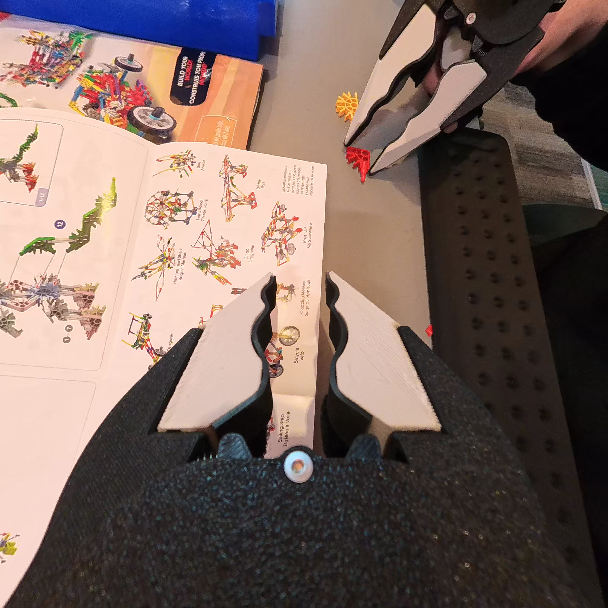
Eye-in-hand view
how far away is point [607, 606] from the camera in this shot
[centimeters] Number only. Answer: 17.9
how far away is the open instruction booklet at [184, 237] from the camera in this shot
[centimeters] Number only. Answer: 19.0
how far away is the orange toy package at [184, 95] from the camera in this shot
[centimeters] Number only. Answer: 23.6
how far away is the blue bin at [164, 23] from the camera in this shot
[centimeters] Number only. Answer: 24.5
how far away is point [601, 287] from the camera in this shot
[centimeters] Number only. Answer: 20.6
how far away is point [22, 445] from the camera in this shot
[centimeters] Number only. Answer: 15.7
